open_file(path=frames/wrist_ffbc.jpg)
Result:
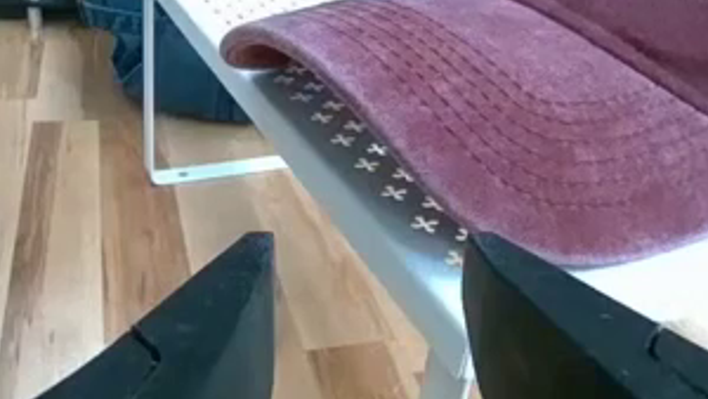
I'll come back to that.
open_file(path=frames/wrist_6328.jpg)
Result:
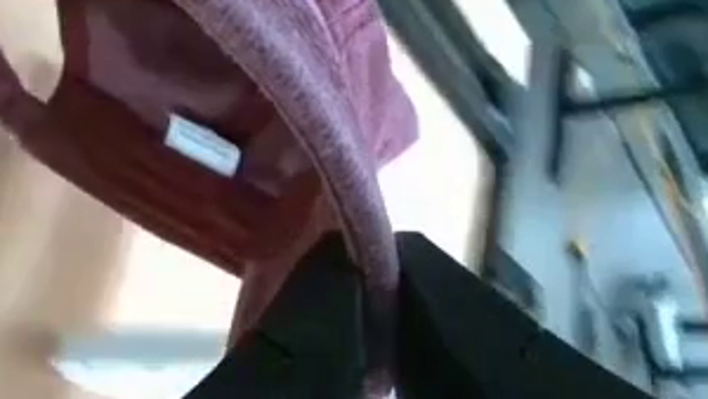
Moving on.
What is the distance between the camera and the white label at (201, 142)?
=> Maybe 13.4 cm.
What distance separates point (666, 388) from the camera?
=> Its depth is about 367.6 cm.
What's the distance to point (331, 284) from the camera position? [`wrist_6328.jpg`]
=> I'd estimate 8.8 cm.
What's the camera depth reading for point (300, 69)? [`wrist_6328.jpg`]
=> 8.7 cm or so.
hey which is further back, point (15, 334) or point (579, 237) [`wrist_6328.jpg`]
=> Point (579, 237) is more distant.
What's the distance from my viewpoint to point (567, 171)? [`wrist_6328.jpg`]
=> 340.0 cm, roughly.
